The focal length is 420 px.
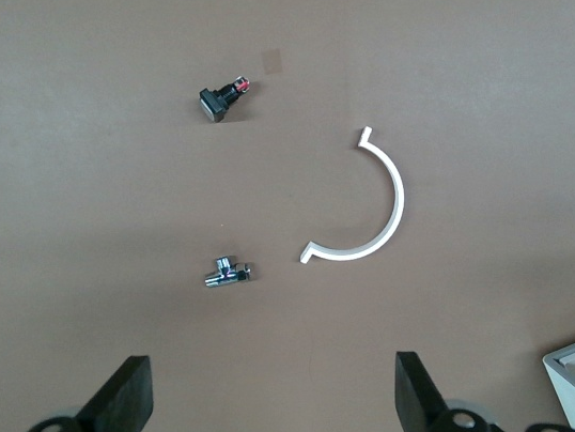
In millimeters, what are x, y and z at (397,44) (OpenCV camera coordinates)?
(139, -218, 515)

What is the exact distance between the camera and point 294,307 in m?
0.573

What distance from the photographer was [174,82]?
534mm

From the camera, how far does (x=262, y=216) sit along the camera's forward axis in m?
0.555

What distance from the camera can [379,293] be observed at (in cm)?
56.4

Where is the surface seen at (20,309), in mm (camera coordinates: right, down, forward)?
(-371, 130, 588)

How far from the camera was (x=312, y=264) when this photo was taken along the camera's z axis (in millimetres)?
562

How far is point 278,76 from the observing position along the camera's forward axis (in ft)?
1.730

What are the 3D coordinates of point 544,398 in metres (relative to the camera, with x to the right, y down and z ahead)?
(0.365, 0.259, 0.577)

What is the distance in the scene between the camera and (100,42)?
0.531 meters

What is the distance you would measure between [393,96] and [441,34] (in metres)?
0.097

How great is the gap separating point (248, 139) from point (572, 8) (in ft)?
1.448

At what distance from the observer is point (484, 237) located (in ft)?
1.794

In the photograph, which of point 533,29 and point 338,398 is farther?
point 338,398

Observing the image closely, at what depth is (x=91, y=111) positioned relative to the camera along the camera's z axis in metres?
0.545

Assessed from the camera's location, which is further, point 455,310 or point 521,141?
point 455,310

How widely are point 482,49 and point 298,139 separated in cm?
26.0

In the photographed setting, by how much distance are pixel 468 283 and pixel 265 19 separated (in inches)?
17.31

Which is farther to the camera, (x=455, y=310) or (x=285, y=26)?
(x=455, y=310)

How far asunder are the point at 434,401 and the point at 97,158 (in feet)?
1.780

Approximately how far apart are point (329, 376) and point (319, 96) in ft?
1.263
